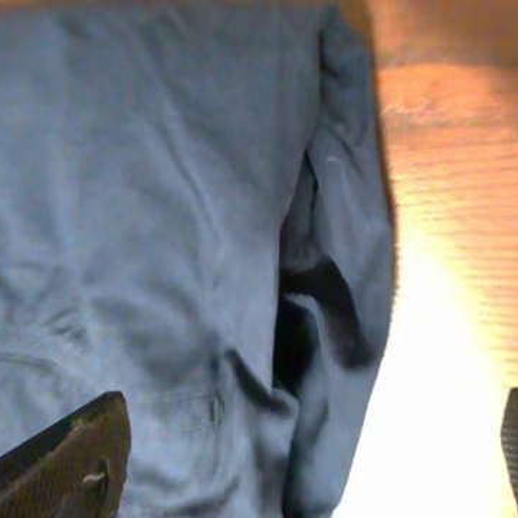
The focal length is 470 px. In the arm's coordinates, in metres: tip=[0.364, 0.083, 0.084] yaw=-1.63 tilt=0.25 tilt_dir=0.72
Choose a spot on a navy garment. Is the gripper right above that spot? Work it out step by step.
Navy garment: pixel (125, 238)
Spot straight below the gripper: (355, 285)
Offset right in the image: about -0.096 m
Offset up in the image: about 0.016 m
Image right, in the arm's axes = (cos(yaw), sin(yaw)) = (cos(-1.63), sin(-1.63)) = (-0.059, -0.998)
Image up, in the arm's axes = (-sin(yaw), cos(yaw)) = (0.998, -0.059)
Move = offset right * image right + offset up * image up = -0.096 * (-0.059, -0.998) + 0.016 * (0.998, -0.059) = (0.022, 0.095) m
Target = tip + move = (0.364, 0.083) + (0.022, 0.095) = (0.386, 0.178) m
Length of the move = sqrt(0.022^2 + 0.095^2) = 0.098 m
Lined up (within 0.02 m)? 0.098 >= 0.02, so no
